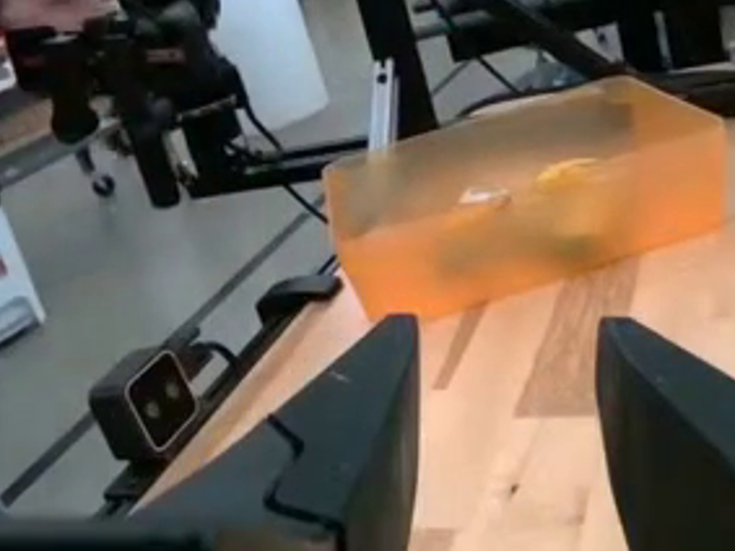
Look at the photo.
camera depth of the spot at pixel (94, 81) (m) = 0.786
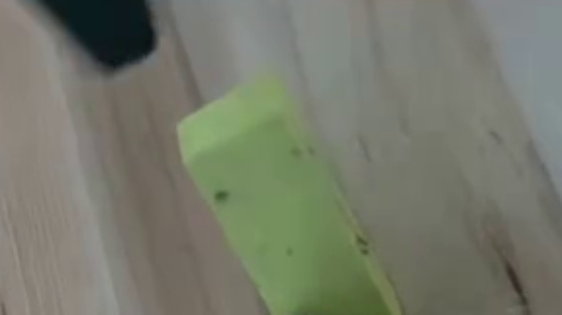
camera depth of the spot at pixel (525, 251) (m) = 0.106
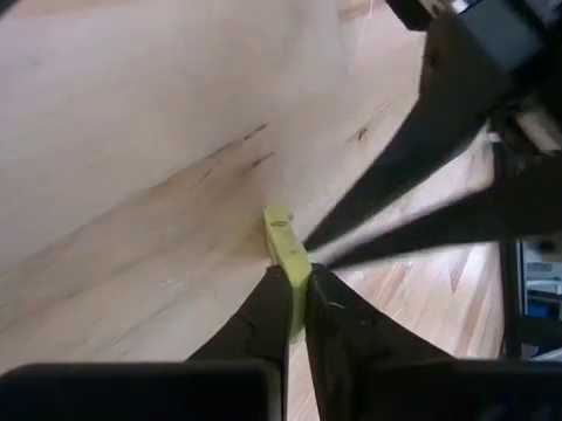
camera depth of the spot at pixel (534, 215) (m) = 0.101
